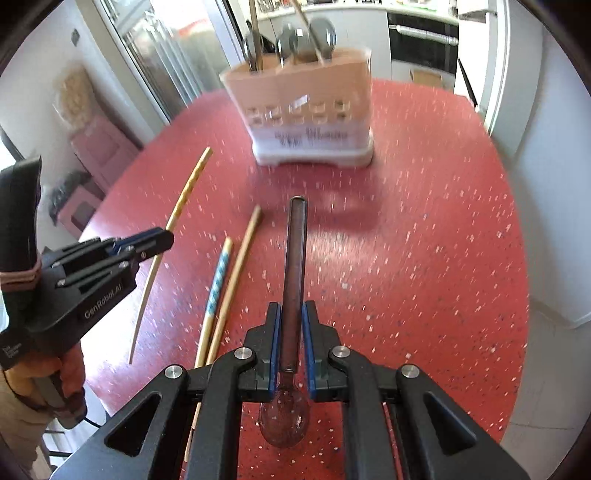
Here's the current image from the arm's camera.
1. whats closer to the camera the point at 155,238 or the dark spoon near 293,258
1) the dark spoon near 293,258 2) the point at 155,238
1) the dark spoon near 293,258
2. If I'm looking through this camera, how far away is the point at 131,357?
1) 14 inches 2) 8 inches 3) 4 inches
2) 8 inches
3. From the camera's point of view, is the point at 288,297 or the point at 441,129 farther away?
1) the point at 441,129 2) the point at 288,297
1) the point at 441,129
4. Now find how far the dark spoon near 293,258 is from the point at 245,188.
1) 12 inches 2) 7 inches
2) 7 inches
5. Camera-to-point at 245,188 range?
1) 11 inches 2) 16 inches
1) 11 inches
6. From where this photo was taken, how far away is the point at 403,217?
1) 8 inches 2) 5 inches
1) 8 inches
